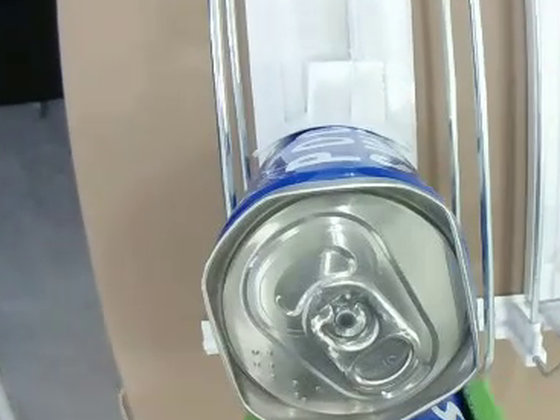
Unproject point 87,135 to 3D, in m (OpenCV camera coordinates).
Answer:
(-0.085, -0.034, 0.233)

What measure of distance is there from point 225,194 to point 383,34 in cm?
9.2

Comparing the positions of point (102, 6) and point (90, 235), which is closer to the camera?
point (102, 6)

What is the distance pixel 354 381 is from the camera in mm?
97

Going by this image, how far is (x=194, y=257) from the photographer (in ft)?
0.80

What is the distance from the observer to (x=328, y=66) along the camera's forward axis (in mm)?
214

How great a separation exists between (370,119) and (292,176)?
0.13 meters

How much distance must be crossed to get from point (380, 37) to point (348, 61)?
0.053 ft

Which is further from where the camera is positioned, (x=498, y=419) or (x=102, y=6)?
(x=102, y=6)

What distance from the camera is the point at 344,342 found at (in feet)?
0.31

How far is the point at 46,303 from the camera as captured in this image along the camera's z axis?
128.8cm

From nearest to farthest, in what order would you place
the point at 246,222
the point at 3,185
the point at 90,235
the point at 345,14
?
the point at 246,222
the point at 345,14
the point at 90,235
the point at 3,185

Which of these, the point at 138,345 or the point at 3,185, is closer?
the point at 138,345

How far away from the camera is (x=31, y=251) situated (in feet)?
4.12

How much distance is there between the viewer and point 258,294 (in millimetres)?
94

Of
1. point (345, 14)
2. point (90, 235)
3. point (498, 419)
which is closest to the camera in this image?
point (498, 419)

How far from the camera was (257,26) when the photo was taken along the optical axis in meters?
0.21

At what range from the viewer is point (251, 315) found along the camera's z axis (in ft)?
0.31

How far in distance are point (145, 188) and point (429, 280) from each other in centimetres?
16.9

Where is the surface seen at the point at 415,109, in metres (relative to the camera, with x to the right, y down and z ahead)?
(0.054, -0.041, 0.216)

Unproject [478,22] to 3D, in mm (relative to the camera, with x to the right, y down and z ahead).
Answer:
(78, -78, 206)

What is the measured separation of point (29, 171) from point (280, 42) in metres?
1.15

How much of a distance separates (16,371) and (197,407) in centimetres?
132.4
